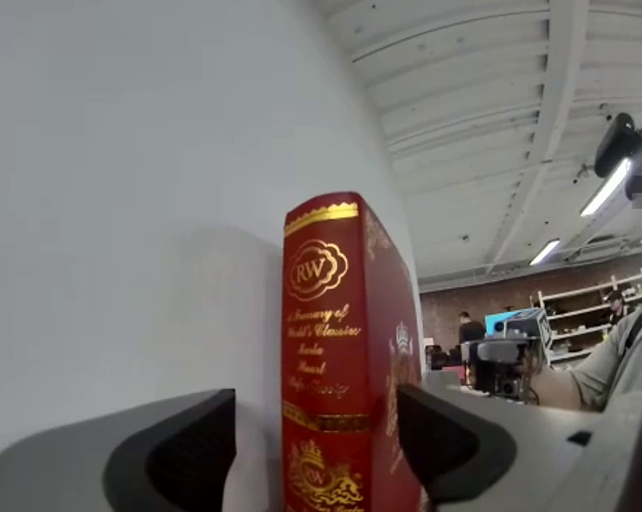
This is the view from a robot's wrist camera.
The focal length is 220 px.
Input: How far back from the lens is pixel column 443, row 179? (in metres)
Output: 2.01
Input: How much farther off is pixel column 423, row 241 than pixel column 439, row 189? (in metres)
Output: 1.11
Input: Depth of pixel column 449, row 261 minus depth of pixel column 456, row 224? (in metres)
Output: 1.30
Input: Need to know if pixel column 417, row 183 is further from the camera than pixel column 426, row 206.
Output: no
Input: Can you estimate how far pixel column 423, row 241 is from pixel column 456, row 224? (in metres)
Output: 0.61
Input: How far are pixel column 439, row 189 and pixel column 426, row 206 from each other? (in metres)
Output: 0.34
